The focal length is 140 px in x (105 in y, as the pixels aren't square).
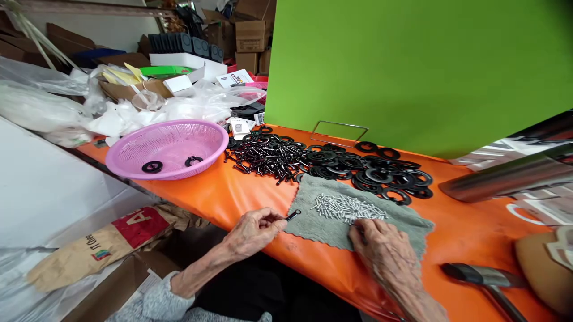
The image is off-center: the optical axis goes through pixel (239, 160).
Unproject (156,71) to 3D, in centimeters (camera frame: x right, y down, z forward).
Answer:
(-37.5, -53.6, 63.4)

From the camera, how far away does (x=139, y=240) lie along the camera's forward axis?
0.551 metres

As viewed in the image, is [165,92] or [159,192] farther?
[165,92]

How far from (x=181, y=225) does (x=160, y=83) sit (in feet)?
2.789

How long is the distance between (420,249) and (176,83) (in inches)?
34.15

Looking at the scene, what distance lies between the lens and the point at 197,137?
21.55 inches

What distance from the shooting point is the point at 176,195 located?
0.377 m

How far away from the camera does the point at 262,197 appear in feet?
1.153

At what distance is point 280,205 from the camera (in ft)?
1.085

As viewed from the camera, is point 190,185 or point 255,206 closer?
point 255,206

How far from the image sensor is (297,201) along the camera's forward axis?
33.3 cm

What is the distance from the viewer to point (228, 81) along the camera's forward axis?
79.2cm

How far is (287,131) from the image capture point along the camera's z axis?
572 millimetres

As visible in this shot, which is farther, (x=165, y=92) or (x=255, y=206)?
(x=165, y=92)

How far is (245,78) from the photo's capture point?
2.737 ft

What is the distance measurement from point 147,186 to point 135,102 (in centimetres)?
45.9

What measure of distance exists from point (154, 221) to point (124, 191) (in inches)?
9.71

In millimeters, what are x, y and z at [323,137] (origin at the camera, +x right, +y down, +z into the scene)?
(321, -116, 530)

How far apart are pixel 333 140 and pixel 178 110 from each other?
0.612m

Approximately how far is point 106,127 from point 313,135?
0.846m

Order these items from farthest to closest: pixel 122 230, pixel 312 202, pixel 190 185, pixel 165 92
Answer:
pixel 165 92 > pixel 122 230 > pixel 190 185 > pixel 312 202

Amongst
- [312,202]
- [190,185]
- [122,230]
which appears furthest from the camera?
[122,230]

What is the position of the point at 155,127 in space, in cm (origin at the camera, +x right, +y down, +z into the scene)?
(-28.2, -15.0, 47.4)
